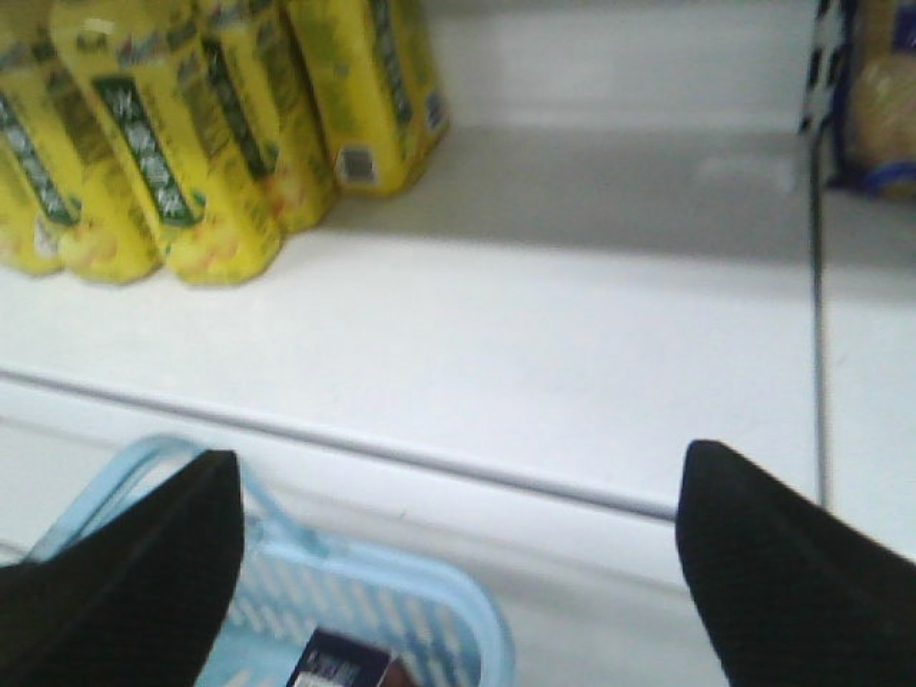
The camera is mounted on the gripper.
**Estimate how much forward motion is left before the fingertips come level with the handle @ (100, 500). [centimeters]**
14.4 centimeters

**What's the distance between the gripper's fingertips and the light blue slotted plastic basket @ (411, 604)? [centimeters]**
26.6 centimeters

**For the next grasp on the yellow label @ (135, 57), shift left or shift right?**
left

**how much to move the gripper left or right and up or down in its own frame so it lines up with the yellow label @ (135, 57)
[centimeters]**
left by 15.2 centimeters, up by 6.8 centimeters

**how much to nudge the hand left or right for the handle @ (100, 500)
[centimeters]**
left by 14.3 centimeters

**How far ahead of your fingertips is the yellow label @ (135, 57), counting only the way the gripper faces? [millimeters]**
265 millimeters

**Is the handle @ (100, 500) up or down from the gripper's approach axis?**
down

